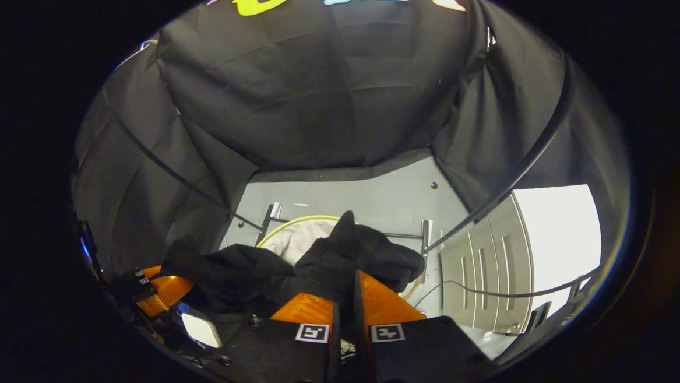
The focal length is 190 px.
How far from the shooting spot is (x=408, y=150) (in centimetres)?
101.3

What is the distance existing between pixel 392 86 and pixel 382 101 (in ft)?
0.295

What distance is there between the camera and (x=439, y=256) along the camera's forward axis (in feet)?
2.329

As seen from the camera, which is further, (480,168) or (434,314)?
(480,168)

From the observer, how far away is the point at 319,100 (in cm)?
70.1

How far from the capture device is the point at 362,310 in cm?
8.1

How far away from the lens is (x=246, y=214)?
3.270 feet

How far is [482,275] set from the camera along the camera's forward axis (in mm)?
346

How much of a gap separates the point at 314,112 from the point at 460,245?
2.738 feet

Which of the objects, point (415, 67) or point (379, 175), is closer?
point (415, 67)

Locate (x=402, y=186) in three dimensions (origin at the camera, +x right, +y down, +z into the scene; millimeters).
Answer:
(341, -33, 969)

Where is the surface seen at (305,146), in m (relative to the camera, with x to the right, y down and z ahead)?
(-0.177, -0.260, 0.914)

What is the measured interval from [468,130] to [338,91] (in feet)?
2.258

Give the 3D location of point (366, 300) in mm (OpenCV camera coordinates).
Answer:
(15, 73, 91)

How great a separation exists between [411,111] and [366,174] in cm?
46.4

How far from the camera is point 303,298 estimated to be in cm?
9.4

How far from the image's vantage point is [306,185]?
1.066m

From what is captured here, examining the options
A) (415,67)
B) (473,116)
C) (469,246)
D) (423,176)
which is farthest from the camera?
(423,176)

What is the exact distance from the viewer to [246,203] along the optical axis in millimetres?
1049

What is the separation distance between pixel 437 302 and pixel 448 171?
0.780 meters

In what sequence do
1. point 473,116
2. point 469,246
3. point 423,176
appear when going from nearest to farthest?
point 469,246 → point 473,116 → point 423,176

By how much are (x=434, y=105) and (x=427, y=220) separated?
0.653m
